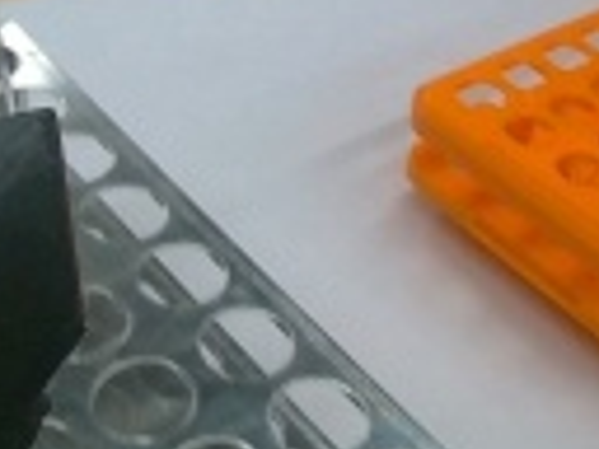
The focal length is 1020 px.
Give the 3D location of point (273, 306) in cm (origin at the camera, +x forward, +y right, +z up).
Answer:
(22.3, -0.4, -1.7)

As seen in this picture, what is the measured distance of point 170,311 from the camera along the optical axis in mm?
219

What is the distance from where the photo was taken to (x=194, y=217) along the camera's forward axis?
0.792 ft

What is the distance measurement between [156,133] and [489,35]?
0.161m

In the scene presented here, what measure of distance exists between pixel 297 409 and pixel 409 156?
0.160 metres

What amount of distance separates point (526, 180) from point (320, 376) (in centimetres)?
12.1

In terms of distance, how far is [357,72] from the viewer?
1.374 feet

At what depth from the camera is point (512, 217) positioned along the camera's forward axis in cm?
32.5

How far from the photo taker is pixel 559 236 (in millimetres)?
297

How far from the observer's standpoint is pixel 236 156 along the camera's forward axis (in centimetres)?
37.3

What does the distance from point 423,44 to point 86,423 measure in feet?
0.919

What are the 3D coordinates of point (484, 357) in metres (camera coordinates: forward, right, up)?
(0.311, 0.057, -0.040)

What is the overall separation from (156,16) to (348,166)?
12.0cm

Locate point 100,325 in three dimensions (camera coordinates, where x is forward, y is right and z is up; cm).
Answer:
(21.4, -3.8, -1.9)

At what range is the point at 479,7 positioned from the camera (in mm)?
465

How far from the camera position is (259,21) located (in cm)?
44.1

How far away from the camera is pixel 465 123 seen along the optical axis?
1.040 ft
